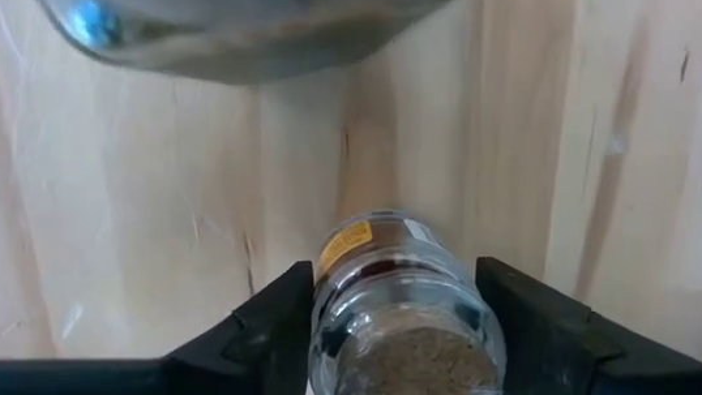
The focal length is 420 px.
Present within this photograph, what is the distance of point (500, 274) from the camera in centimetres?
9.2

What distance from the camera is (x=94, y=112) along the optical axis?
0.392 ft

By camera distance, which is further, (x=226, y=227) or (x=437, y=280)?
(x=226, y=227)

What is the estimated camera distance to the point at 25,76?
0.379ft

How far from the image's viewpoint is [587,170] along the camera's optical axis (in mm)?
137

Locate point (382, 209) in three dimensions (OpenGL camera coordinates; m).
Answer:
(0.010, -0.004, -0.134)

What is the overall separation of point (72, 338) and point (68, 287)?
1.8 cm

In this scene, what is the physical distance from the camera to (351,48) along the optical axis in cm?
12.2

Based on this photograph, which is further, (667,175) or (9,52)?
(667,175)

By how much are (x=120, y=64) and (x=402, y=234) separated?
0.090m

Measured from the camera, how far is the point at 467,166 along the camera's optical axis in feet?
0.438

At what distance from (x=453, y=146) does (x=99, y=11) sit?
0.106 metres

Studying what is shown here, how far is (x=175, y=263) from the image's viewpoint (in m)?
0.133

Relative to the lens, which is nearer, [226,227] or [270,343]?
[270,343]

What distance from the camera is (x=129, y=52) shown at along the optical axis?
0.116m

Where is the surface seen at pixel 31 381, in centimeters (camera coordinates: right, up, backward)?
(-2.7, -1.5, -3.5)

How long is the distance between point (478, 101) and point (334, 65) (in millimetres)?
45
